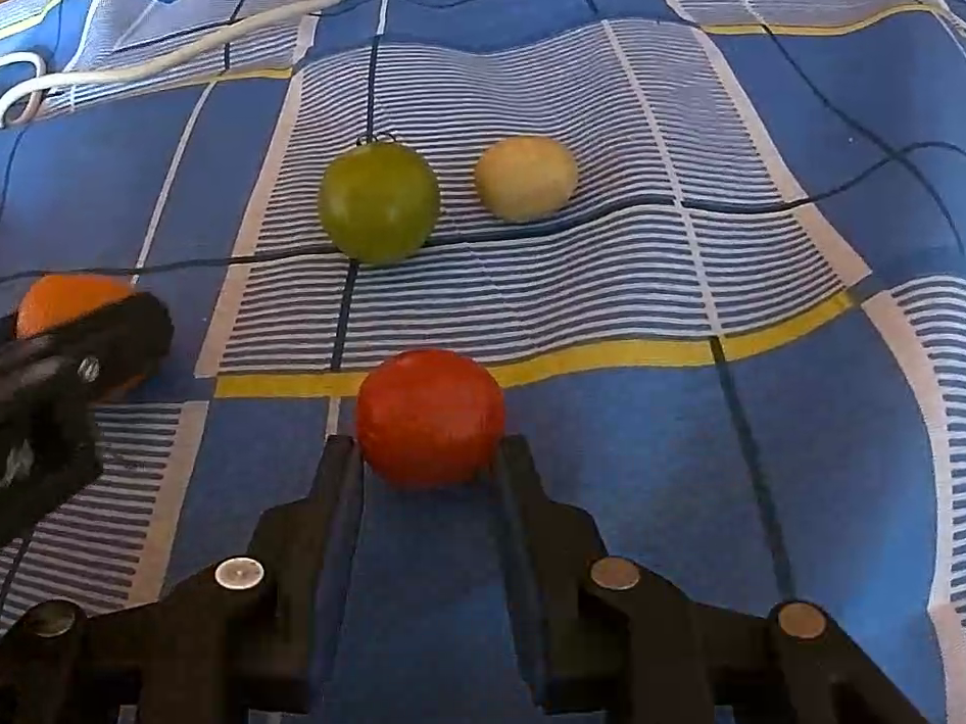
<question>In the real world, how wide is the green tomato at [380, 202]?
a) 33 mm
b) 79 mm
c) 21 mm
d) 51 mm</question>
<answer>a</answer>
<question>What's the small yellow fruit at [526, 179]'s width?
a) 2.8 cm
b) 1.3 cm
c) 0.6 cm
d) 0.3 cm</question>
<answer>a</answer>
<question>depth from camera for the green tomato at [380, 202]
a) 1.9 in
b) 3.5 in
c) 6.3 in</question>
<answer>c</answer>
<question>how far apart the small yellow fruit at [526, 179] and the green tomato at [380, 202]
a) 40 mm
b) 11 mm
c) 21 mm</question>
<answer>a</answer>
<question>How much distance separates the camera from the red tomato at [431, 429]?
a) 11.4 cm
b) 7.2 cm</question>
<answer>a</answer>
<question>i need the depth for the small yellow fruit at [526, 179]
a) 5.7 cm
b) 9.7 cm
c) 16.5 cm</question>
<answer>c</answer>
